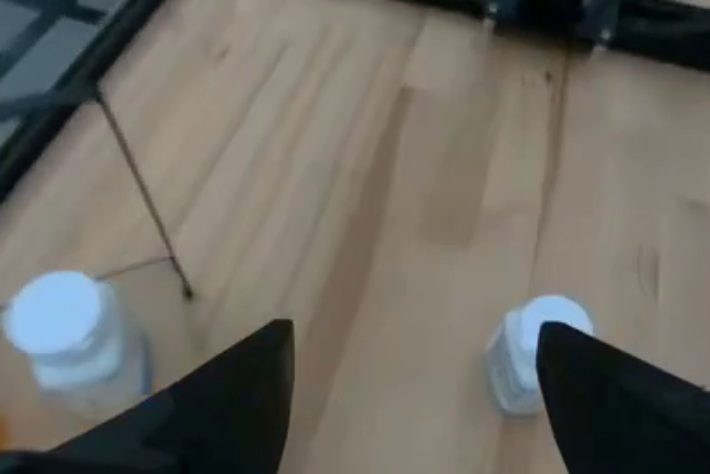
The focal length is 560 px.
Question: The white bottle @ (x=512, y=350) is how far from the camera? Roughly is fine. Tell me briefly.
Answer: Estimated at 31 centimeters.

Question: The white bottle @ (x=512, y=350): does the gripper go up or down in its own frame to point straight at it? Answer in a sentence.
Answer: To aim directly at the white bottle @ (x=512, y=350), the end effector must shift, in its own frame, down.

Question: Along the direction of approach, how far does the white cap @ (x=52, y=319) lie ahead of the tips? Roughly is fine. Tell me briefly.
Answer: Estimated 11 centimeters.

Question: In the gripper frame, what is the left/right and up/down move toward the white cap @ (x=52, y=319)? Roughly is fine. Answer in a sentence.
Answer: To line the gripper up with the white cap @ (x=52, y=319) in its own frame, it should move 15 centimeters to the left and 5 centimeters down.

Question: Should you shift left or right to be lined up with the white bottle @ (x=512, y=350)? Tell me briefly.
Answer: The white bottle @ (x=512, y=350)? right.

